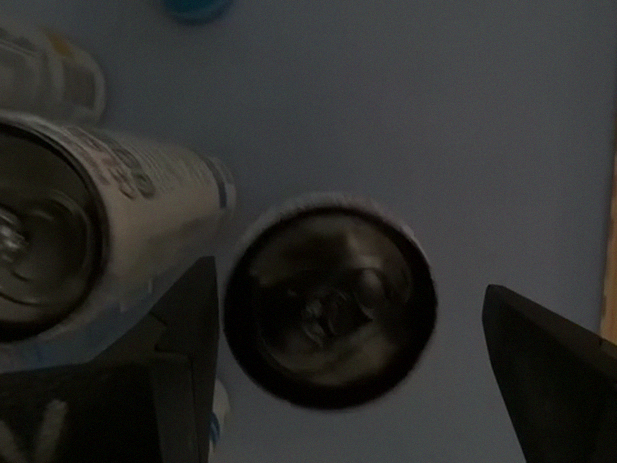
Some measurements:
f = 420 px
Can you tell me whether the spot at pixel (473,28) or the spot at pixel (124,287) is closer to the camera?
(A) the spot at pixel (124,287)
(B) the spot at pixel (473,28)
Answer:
(A) the spot at pixel (124,287)
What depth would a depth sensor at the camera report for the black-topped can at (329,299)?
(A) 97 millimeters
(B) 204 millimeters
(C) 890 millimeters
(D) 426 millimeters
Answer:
(A) 97 millimeters
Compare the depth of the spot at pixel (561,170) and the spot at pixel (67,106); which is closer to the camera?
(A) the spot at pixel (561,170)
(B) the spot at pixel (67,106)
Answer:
(B) the spot at pixel (67,106)
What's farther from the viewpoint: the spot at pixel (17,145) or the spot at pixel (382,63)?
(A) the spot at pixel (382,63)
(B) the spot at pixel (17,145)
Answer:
(A) the spot at pixel (382,63)
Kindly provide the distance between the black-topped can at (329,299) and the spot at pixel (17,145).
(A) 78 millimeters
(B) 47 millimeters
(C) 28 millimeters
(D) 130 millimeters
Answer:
(A) 78 millimeters
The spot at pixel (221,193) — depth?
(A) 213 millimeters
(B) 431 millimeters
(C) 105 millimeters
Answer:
(A) 213 millimeters
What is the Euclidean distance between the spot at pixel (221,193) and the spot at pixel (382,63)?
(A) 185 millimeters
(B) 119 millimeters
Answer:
(B) 119 millimeters
